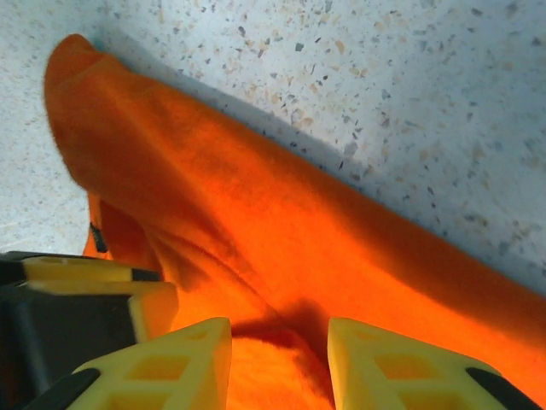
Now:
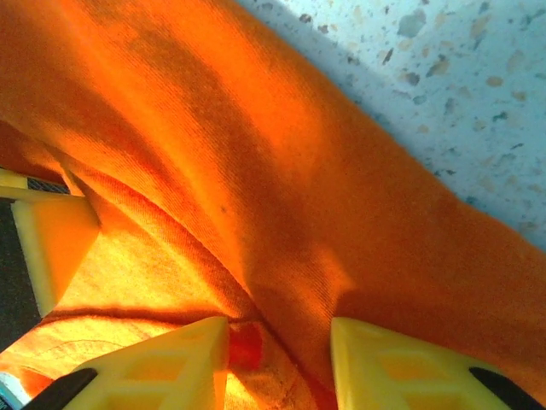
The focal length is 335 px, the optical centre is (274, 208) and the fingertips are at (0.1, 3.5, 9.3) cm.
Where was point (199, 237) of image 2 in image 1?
[240, 274]
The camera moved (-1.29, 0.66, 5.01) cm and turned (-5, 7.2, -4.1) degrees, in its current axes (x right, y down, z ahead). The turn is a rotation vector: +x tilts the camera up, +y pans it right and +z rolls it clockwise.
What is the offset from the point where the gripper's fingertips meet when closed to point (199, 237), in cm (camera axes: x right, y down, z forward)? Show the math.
Same point in image 1: (240, 274)
Lens distortion: small
With the camera's turn undone = (240, 274) rotated by (5, -7.2, 4.1) degrees = (194, 241)
Disparity in x = 194 - 199 = -5 px, too small to triangulate
Depth ≈ 9.9 cm
Right of the camera = (x - centre x) * depth / focal length = (199 - 274) * 9.9 / 335 = -2.2 cm
Down from the camera = (y - centre y) * depth / focal length = (237 - 208) * 9.9 / 335 = 0.9 cm
From the fingertips = (right, down, depth) - fingertips = (-2.2, 0.9, 9.9) - (0.1, 3.5, 9.3) = (-2.3, -2.6, 0.6) cm
Between the fingers? no
